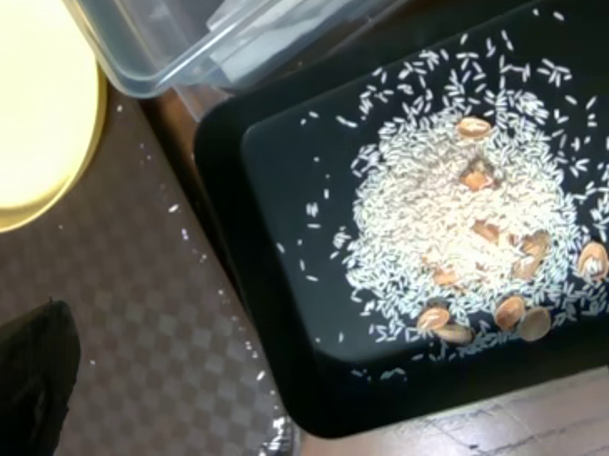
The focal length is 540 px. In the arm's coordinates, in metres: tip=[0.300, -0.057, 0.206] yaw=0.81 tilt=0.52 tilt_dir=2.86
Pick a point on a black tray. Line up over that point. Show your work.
Black tray: pixel (254, 166)
Going straight down, the gripper lands at: (437, 227)
Offset right in the picture ≈ -0.110 m
Offset up in the picture ≈ 0.033 m
Picture right, in the arm's axes = (cos(yaw), sin(yaw)) = (cos(0.81), sin(0.81)) = (0.689, 0.724)
Picture up, in the arm's axes = (-sin(yaw), cos(yaw)) = (-0.724, 0.689)
Move = offset right · picture right + offset up · picture up = -0.110 · (0.689, 0.724) + 0.033 · (-0.724, 0.689) = (-0.100, -0.057) m
New position = tip + move = (0.300, -0.057) + (-0.100, -0.057) = (0.200, -0.114) m
Length of the move = √((-0.100)² + (-0.057)²) = 0.115 m
Lined up before moving (within 0.02 m)? 0.115 ≥ 0.02, so no
